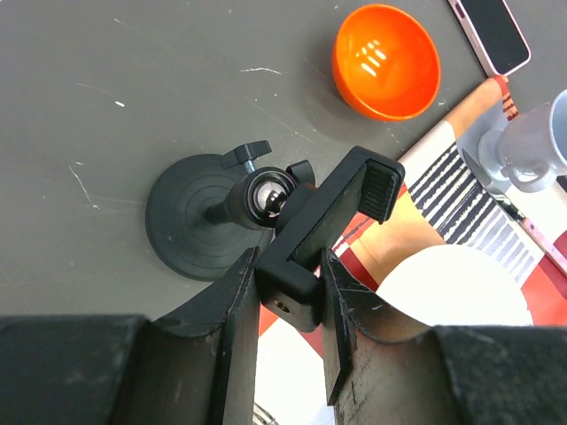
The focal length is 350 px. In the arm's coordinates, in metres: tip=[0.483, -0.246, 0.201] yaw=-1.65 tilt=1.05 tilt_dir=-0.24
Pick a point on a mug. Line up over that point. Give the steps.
Mug: at (524, 154)
Going straight down, the gripper lands at: (290, 257)
Offset right in the image ≈ 0.284 m
Offset up in the image ≈ 0.111 m
Image right, in the arm's axes = (cos(yaw), sin(yaw)) = (cos(-1.65), sin(-1.65)) = (-0.079, -0.997)
Image up, in the arm's axes = (-sin(yaw), cos(yaw)) = (0.997, -0.079)
Move = offset right · image right + offset up · image up = 0.284 · (-0.079, -0.997) + 0.111 · (0.997, -0.079) = (0.088, -0.292) m
New position = tip + move = (0.483, -0.246) + (0.088, -0.292) = (0.571, -0.538) m
Distance to move = √(0.088² + (-0.292)²) = 0.305 m
Lined up to begin with (within 0.02 m)? 0.305 ≥ 0.02, so no
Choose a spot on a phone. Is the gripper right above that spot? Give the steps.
Phone: at (500, 48)
Going straight down, the gripper lands at: (290, 257)
Offset right in the image ≈ 0.320 m
Offset up in the image ≈ 0.268 m
Image right, in the arm's axes = (cos(yaw), sin(yaw)) = (cos(-1.65), sin(-1.65)) = (-0.079, -0.997)
Image up, in the arm's axes = (-sin(yaw), cos(yaw)) = (0.997, -0.079)
Move = offset right · image right + offset up · image up = 0.320 · (-0.079, -0.997) + 0.268 · (0.997, -0.079) = (0.242, -0.340) m
New position = tip + move = (0.483, -0.246) + (0.242, -0.340) = (0.725, -0.586) m
Distance to move = √(0.242² + (-0.340)²) = 0.417 m
Lined up (within 0.02 m)? 0.417 ≥ 0.02, so no
